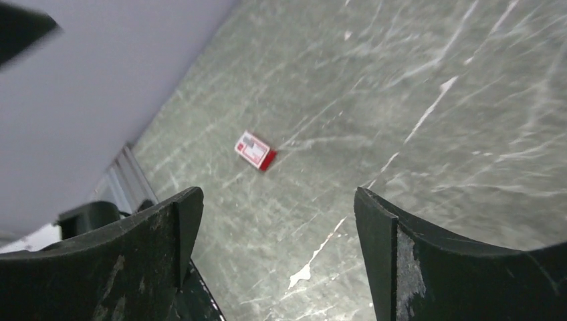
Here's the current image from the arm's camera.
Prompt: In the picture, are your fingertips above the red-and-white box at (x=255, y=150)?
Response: no

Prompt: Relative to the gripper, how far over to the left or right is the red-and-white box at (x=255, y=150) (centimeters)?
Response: left by 4.8

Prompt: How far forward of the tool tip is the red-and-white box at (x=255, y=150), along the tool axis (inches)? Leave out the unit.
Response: 8.6

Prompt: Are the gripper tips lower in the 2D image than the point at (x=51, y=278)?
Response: no

